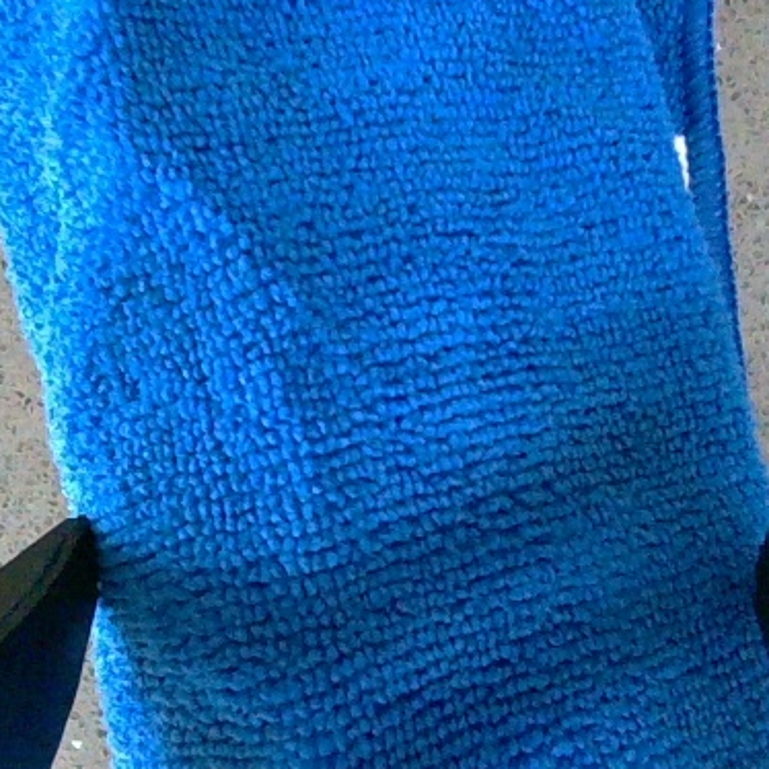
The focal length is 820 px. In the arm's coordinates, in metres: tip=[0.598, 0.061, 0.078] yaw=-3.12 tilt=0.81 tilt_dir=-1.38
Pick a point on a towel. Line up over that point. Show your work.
Towel: at (387, 348)
Where the gripper would land: (416, 552)
Error right in the picture ~ -0.003 m
Error up in the picture ~ 0.021 m
Picture right, in the arm's axes = (cos(yaw), sin(yaw)) = (cos(-3.12), sin(-3.12)) = (-1.000, -0.022)
Picture up, in the arm's axes = (-sin(yaw), cos(yaw)) = (0.022, -1.000)
Move = error right * picture right + error up * picture up = -0.003 * (-1.000, -0.022) + 0.021 * (0.022, -1.000) = (0.003, -0.021) m
Target = tip + move = (0.598, 0.061) + (0.003, -0.021) = (0.601, 0.040) m
Distance to move = sqrt(0.003**2 + (-0.021)**2) = 0.021 m
Lined up before the move (within 0.02 m)? 0.021 >= 0.02, so no
